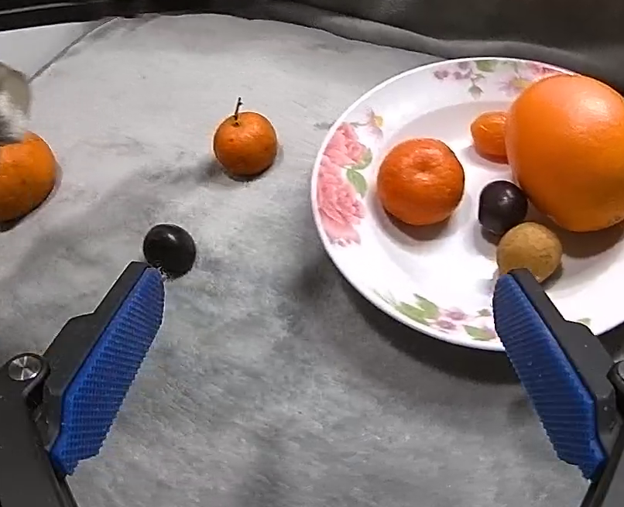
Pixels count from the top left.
Operator: What's the z-distance of the stemmed mandarin at x=245, y=143 from the camera?
Robot: Approximately 0.253 m.
Operator: Depth reading at the small dark fruit at x=169, y=249?
Robot: Approximately 0.228 m.
Operator: What's the depth to the tan round fruit at x=529, y=251?
Robot: Approximately 0.179 m.
Operator: Between the stemmed mandarin at x=245, y=143 and the smaller mandarin at x=492, y=135, what's the distance?
Robot: Approximately 0.132 m.
Operator: How far off is pixel x=263, y=256 from whoever took this picture?
Robot: Approximately 0.234 m.
Operator: Looking at this photo, is the smaller mandarin at x=492, y=135 or pixel x=66, y=121 farther from where the picture was taken?
Robot: Pixel x=66, y=121.
Operator: How far from the camera would you say pixel x=285, y=489 is?
Robot: Approximately 0.164 m.
